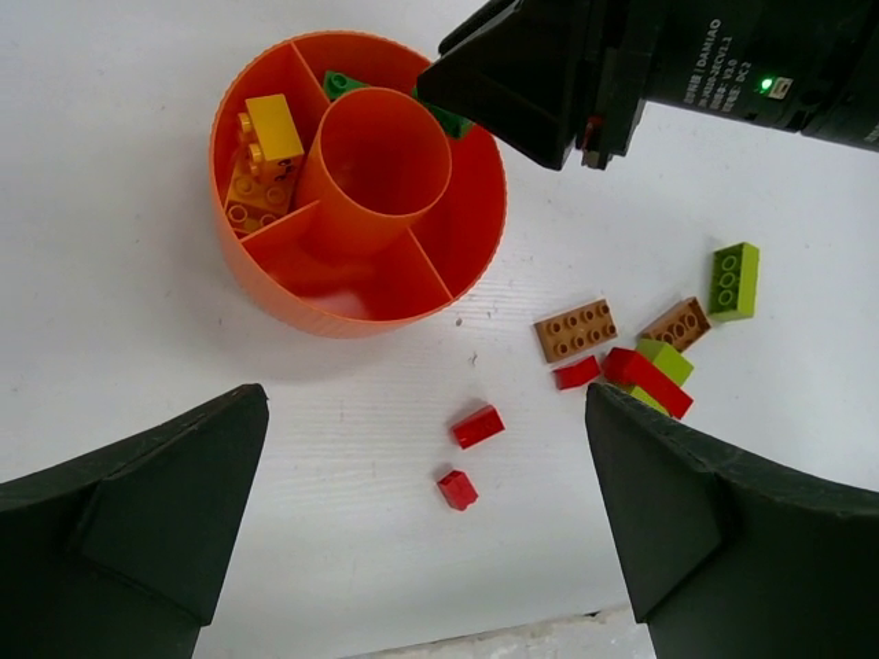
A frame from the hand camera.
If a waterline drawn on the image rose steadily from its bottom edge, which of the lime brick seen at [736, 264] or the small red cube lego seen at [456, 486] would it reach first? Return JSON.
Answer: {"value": "the small red cube lego"}
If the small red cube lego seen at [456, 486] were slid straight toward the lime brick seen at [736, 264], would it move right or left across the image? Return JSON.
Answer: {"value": "right"}
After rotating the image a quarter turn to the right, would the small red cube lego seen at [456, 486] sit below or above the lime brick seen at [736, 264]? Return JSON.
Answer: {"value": "above"}
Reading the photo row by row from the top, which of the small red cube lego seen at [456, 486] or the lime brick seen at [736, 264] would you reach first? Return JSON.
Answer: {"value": "the lime brick"}
